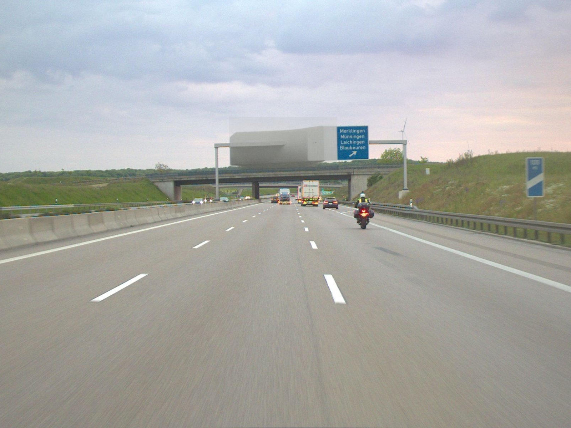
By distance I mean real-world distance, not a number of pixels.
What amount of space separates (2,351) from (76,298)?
19.4ft

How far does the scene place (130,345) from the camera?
12.2 metres

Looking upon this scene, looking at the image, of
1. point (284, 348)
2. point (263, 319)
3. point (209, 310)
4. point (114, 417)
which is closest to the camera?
point (114, 417)

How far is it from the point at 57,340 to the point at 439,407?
16.8 ft

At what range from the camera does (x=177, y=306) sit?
16.5 meters

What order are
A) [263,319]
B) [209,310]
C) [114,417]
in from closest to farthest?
1. [114,417]
2. [263,319]
3. [209,310]

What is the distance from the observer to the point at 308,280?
2163cm

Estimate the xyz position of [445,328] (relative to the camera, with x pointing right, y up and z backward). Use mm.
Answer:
(1832, -1304, -14019)

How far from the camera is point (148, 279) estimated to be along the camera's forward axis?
851 inches

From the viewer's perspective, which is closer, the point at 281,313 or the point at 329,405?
the point at 329,405

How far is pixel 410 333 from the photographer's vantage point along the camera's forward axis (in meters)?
13.5

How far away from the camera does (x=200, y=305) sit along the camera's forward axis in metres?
16.7

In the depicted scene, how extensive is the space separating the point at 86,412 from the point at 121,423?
1.47 ft

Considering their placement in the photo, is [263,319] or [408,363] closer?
[408,363]

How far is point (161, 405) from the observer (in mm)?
8772

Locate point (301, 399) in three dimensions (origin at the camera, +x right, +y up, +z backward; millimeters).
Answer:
(117, -1376, -9125)

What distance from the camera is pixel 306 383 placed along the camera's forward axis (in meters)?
9.91

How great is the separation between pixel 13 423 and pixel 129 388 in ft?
5.02

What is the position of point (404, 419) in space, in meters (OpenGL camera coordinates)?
(0.80, -1.39, -8.29)

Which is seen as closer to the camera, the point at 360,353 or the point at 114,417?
the point at 114,417

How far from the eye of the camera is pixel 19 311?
51.6 feet

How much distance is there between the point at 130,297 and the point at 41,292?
64.2 inches

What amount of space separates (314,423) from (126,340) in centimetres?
491
